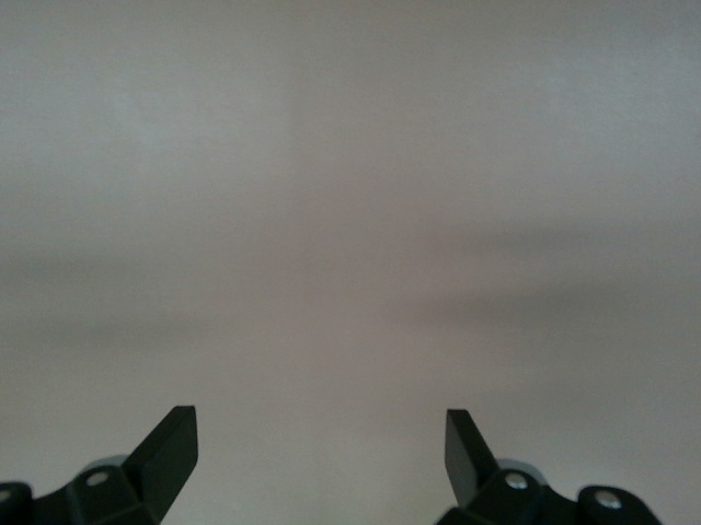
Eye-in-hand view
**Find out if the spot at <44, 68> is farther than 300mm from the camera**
Yes.

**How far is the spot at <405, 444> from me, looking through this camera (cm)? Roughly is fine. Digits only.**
58

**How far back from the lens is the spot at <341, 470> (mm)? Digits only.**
591

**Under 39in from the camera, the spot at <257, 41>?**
Yes.

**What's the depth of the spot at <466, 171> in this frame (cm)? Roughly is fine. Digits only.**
49

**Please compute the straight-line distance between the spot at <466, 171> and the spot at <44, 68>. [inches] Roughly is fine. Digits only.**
19

